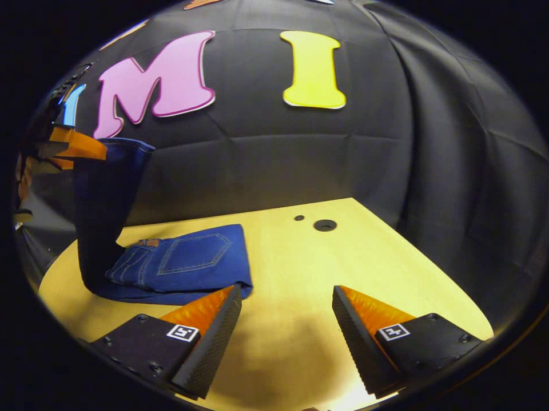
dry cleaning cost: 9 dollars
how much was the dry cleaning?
the dry cleaning cost 9 dollars.

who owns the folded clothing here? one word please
unknown

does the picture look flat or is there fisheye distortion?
it has strong fisheye distortion, with dark rounded edges around the view.

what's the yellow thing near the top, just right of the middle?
it's a big yellow letter i on the black backdrop.

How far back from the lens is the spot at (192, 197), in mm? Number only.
451

